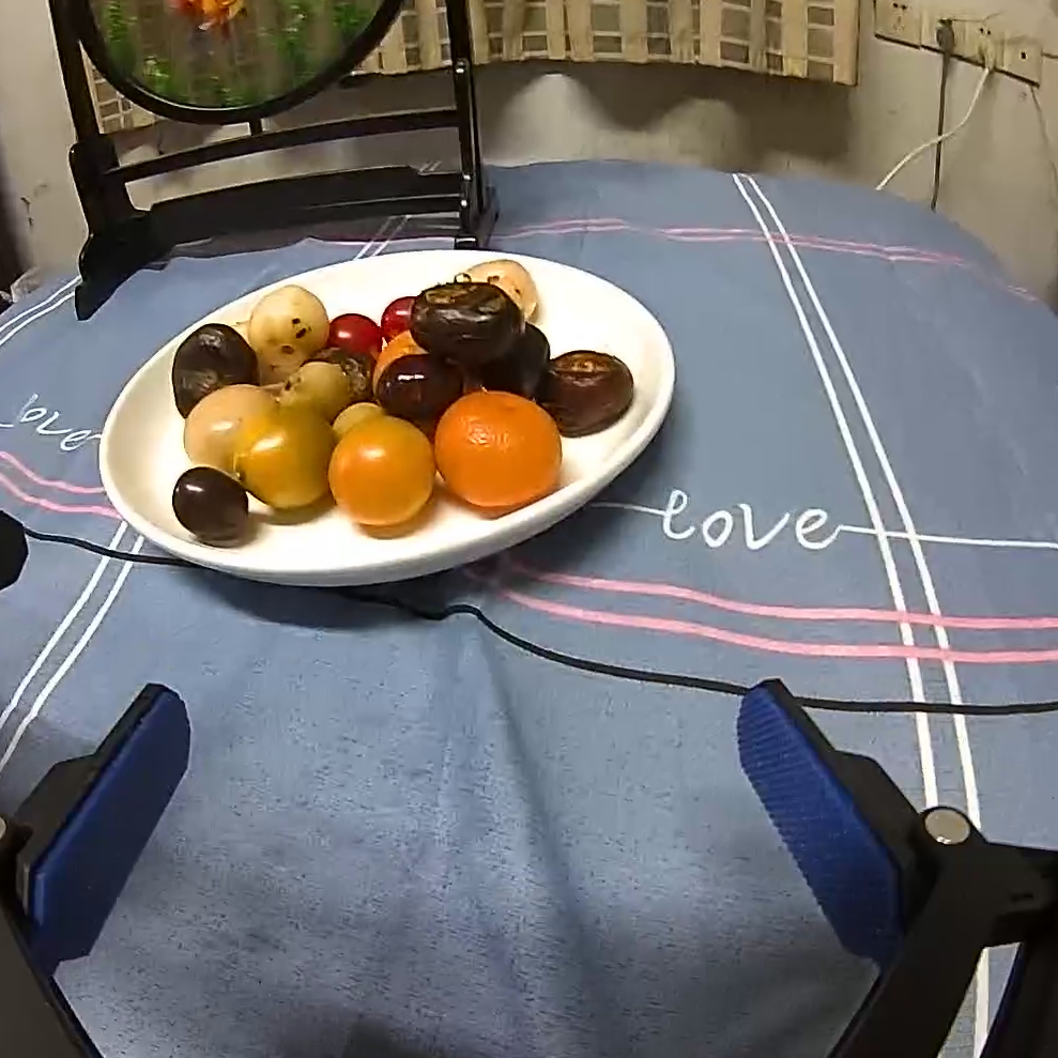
> Quick check: width of the small fruit located at (x=383, y=465) in mm? Roughly is fine. Spell it out.
Thirty-eight millimetres
> Which sits further from the lens, the small fruit located at (x=383, y=465) or the plate located at (x=585, y=311)?
The plate
